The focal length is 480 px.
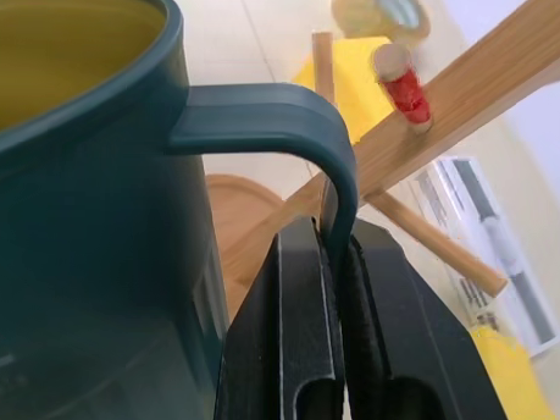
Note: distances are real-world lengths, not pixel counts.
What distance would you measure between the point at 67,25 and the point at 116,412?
0.253ft

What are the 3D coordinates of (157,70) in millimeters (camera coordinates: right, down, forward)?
(-17, -19, 66)

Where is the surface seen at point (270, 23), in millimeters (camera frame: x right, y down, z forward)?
(-9, -174, 446)

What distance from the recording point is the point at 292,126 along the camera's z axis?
7.2cm

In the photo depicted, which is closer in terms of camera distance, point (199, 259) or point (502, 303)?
point (199, 259)

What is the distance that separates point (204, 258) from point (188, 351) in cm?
1.9

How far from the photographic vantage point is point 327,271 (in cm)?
7.8

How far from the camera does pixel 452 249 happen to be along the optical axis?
20.0 cm

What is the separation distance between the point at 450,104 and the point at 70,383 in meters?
0.136

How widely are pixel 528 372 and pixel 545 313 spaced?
9.0 centimetres

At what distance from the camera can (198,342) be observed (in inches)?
3.78

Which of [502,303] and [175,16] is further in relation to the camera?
[502,303]

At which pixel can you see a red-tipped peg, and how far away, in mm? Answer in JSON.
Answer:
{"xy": [404, 93], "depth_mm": 134}

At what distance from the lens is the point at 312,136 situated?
0.071 meters

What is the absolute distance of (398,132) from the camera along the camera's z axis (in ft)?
0.578

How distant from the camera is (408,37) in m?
0.496

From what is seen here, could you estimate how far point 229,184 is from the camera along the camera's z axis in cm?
31.6

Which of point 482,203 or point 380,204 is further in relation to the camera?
point 482,203
